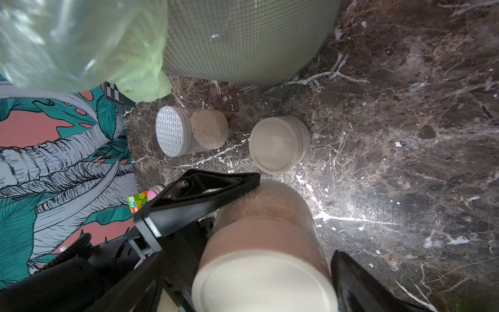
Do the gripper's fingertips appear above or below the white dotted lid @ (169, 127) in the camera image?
In the camera image, the gripper's fingertips are below the white dotted lid @ (169, 127).
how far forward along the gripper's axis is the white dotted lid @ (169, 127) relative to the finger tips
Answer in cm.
Still 23.2 cm.
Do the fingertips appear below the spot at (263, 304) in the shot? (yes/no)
No.
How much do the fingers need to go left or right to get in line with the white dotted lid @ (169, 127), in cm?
Something like 13.9 cm to the left.
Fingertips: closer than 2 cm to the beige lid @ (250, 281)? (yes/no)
yes
